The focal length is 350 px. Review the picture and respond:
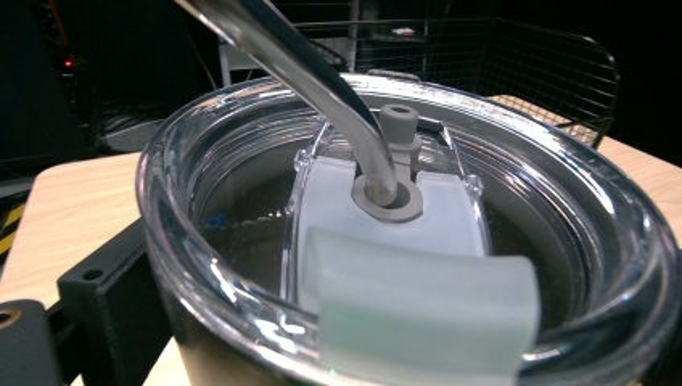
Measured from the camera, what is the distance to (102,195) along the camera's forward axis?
38.4 cm

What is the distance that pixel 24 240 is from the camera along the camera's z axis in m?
0.323

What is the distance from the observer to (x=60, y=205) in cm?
36.6

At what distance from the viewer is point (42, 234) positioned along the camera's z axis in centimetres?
33.0

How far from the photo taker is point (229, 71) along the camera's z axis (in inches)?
78.04

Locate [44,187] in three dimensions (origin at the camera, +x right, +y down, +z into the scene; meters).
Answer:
(-0.333, -0.007, 0.388)

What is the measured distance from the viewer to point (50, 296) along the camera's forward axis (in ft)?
0.900

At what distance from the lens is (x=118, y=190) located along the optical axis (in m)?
0.394

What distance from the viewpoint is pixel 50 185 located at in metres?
0.393

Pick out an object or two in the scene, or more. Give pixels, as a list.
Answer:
- clear straw [306, 73]

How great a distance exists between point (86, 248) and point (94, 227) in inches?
1.16

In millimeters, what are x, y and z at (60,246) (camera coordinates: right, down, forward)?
(-258, 49, 318)
